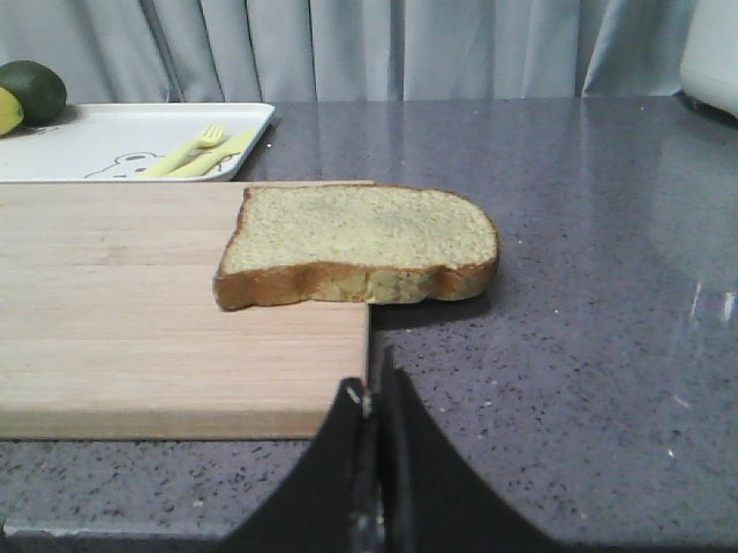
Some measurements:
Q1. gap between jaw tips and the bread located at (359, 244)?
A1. Approximately 0.172 meters

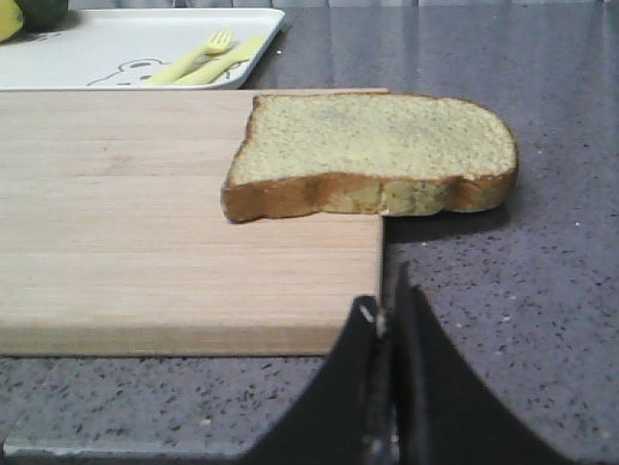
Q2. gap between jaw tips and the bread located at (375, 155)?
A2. Approximately 0.172 meters

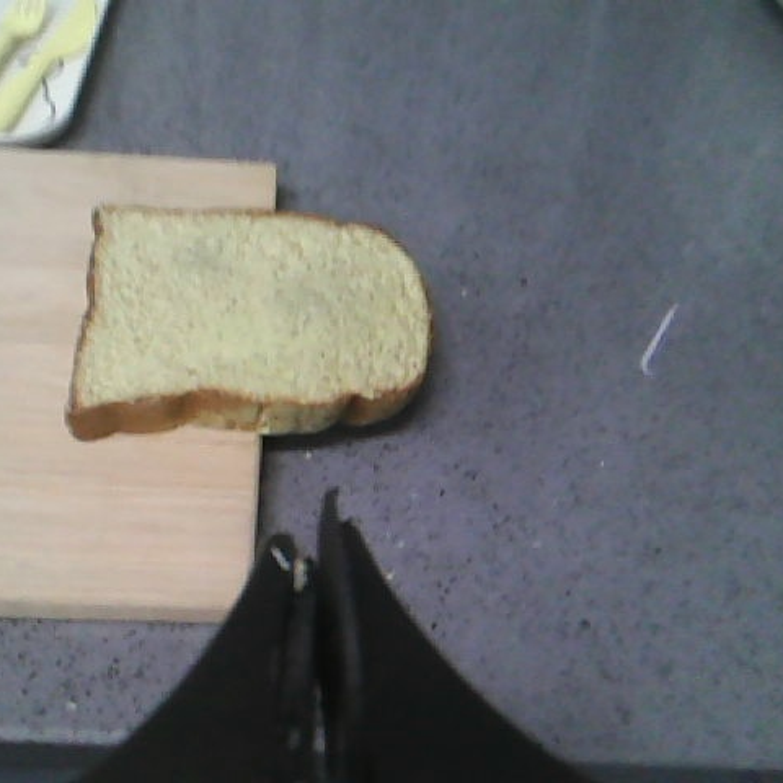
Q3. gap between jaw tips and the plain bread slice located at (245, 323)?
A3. Approximately 0.210 meters

